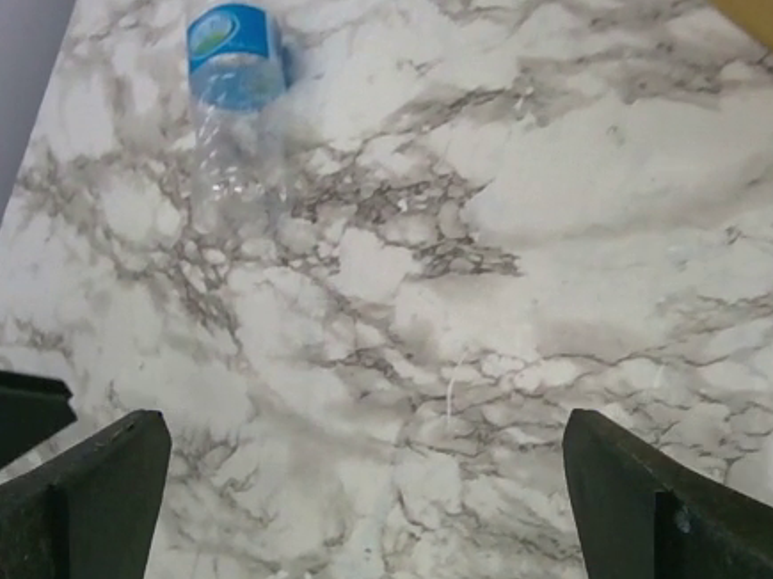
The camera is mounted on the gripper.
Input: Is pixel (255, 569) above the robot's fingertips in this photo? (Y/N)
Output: N
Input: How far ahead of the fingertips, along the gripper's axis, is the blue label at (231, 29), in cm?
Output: 38.0 cm
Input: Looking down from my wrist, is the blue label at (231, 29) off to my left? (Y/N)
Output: Y
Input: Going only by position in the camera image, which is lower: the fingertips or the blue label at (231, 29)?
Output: the fingertips
